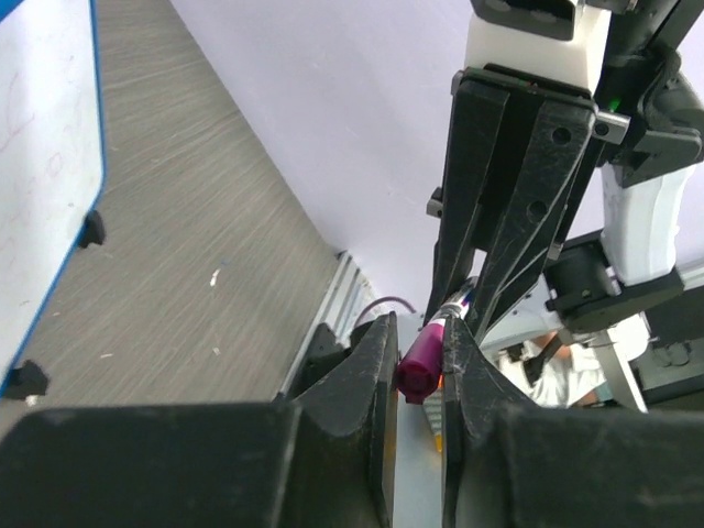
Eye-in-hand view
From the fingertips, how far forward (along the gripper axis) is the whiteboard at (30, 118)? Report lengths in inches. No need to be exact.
6 inches
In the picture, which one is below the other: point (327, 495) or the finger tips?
point (327, 495)
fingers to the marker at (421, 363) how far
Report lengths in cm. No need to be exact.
3 centimeters
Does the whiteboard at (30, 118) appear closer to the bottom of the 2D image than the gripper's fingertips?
no
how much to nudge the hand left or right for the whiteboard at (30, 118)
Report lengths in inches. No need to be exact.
9 inches to the left
